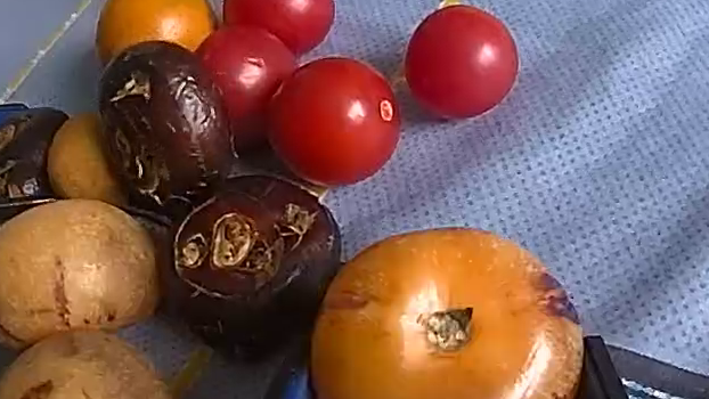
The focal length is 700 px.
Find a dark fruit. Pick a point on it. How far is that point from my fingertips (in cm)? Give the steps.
Where the fingertips would meet: at (457, 370), depth ≈ 12.9 cm
Dark fruit: at (259, 252), depth ≈ 13.8 cm
Forward = object depth - fingertip depth = 13.8 - 12.9 = 0.9 cm
Right of the fingertips ≈ -4.0 cm
Down from the fingertips ≈ -2.1 cm
Distance = sqrt(forward^2 + right^2 + down^2) = sqrt(0.9^2 + (-4.0)^2 + (-2.1)^2) = 4.6 cm
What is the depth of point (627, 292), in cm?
13.8
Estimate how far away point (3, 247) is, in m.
0.13
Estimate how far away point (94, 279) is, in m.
0.13
